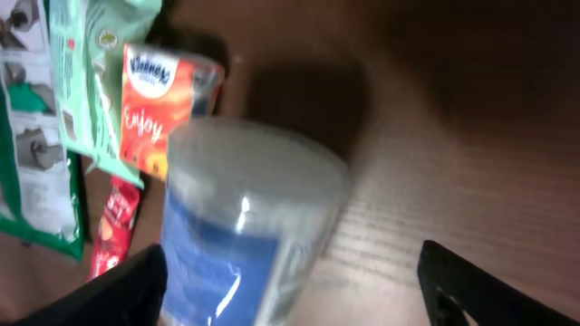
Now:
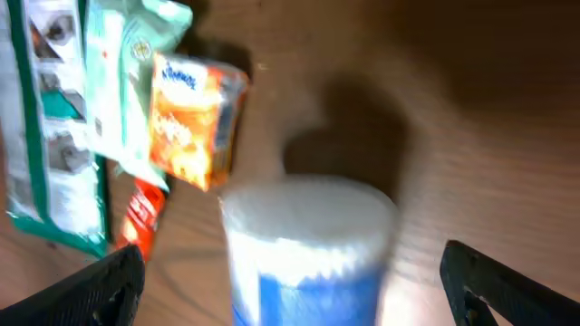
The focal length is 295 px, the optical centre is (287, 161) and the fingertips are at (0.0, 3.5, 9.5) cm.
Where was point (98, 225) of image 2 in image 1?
[73, 224]
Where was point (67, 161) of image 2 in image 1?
[37, 157]
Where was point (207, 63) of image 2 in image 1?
[179, 54]
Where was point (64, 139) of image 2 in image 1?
[32, 133]
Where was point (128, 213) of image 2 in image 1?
[103, 211]
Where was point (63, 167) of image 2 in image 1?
[34, 163]
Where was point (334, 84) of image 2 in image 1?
[312, 79]
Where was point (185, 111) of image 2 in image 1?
[155, 105]
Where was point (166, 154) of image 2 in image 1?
[137, 150]
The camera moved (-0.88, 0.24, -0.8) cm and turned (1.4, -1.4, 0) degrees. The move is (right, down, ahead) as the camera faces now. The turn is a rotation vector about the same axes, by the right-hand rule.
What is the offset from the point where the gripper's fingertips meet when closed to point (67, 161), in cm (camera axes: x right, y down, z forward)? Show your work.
Same point in image 1: (37, 157)
Lens distortion: small
Without the rotation = (37, 157) rotated by (-1.4, 1.4, 0) degrees = (49, 164)
Parallax in x = 49 - 67 = -18 px
Pixels from centre = 49 - 287 = -238 px
Depth = (focal length * move right - pixels from centre * move ahead) / parallax = (295 * (-0.88) - (-238) * (-0.8)) / (-18) = (-259.6 - 190.4) / (-18) = -450 / (-18) = 25.0 cm
Right of the camera ~ -18.9 cm
Down from the camera ~ 0.0 cm
Offset = (right, down, depth) - fingertips = (-18.9, 0.0, 25.0) - (0.0, 3.5, 9.5) = (-18.9, -3.5, 15.5) cm
Would the fingertips close on that exact spot? no
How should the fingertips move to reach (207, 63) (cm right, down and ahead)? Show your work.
Same point in image 1: (179, 54)
Lens distortion: small
Without the rotation = (179, 54) rotated by (-1.4, 1.4, 0) degrees = (188, 63)
Parallax in x = 188 - 207 = -19 px
Pixels from centre = 188 - 287 = -99 px
Depth = (focal length * move right - pixels from centre * move ahead) / parallax = (295 * (-0.88) - (-99) * (-0.8)) / (-19) = (-259.6 - 79.2) / (-19) = -338.8 / (-19) = 17.8 cm
Right of the camera = (x - centre x) * depth / focal length = (207 - 287) * 17.8 / 295 = -4.8 cm
Down from the camera = (y - centre y) * depth / focal length = (63 - 161) * 17.8 / 295 = -5.9 cm
Offset = (right, down, depth) - fingertips = (-4.8, -5.9, 17.8) - (0.0, 3.5, 9.5) = (-4.8, -9.4, 8.3) cm
Would the fingertips close on that exact spot? no
